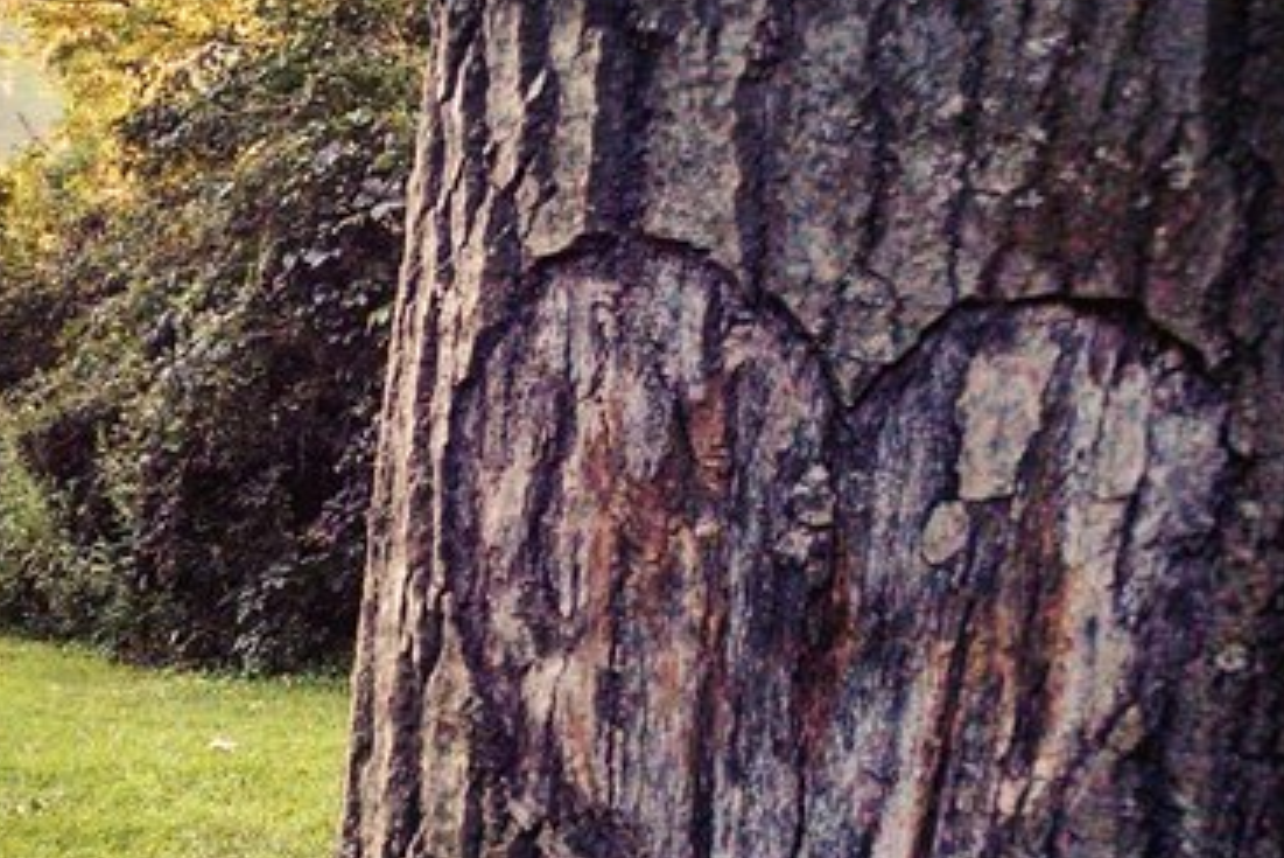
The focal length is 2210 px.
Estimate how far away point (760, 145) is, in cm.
68.0
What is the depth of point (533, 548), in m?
0.697
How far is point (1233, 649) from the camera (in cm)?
67.7
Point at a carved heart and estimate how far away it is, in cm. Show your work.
Location: (816, 597)
Edges: (460, 618), (1201, 569)
Size in pixels = sqrt((1201 - 460)^2 + (618 - 569)^2) = 743 px
Physical size ≈ 23.0 cm
Depth = focal length * physical size / size in pixels = 2210 * 23.0 / 743 = 68.4 cm
